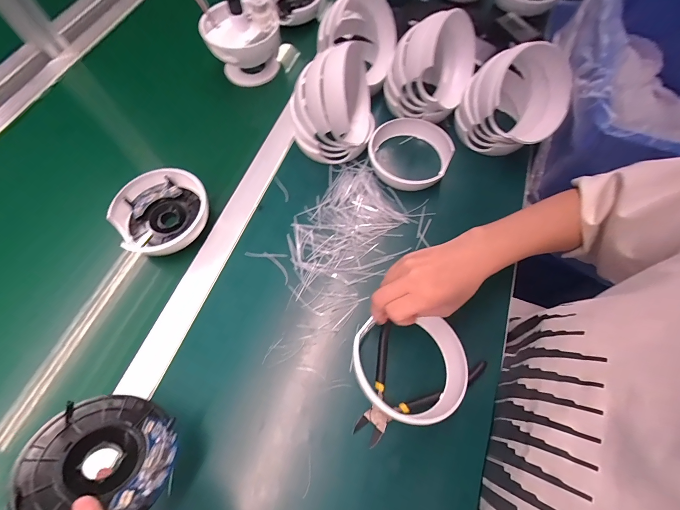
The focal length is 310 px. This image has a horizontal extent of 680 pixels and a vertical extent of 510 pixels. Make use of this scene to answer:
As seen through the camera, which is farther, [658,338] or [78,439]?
[78,439]

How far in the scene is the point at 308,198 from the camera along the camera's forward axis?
0.436 metres

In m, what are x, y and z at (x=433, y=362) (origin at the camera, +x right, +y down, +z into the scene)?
(0.102, 0.117, 0.339)

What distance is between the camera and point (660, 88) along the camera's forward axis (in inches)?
23.96

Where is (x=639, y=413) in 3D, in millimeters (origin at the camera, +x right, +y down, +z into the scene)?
(175, 93, 183)

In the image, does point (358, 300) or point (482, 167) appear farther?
point (482, 167)

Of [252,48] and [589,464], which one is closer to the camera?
[589,464]

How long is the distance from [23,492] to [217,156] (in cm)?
75.3

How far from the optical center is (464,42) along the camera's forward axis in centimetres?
45.4

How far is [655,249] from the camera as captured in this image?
26.4cm

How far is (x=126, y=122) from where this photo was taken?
2.380 ft

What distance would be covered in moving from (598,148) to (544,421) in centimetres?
33.1

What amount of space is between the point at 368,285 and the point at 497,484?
219mm

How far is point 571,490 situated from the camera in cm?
19.1

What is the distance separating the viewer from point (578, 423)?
20.8cm

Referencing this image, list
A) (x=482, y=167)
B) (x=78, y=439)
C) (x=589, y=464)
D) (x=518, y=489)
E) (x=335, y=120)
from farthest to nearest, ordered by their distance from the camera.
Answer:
1. (x=482, y=167)
2. (x=335, y=120)
3. (x=78, y=439)
4. (x=518, y=489)
5. (x=589, y=464)

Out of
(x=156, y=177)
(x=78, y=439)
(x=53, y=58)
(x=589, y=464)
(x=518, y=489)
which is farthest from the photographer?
(x=53, y=58)

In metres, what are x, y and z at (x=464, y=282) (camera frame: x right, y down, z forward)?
(0.114, 0.025, 0.285)

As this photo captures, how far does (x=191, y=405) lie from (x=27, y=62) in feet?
2.293

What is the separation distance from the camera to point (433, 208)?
0.427 metres

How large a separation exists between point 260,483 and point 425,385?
0.619ft

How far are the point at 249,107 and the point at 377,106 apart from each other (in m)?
0.350

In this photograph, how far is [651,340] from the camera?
0.648 ft
